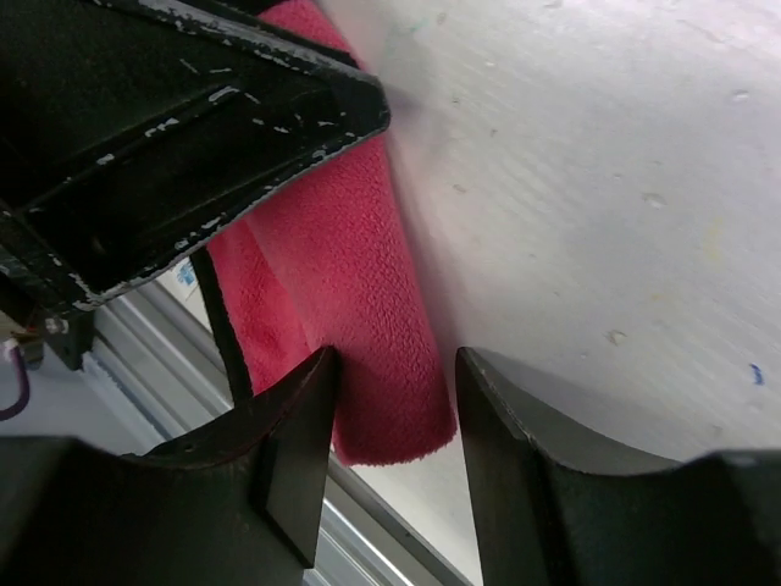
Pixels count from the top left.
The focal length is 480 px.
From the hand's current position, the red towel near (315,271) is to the left.
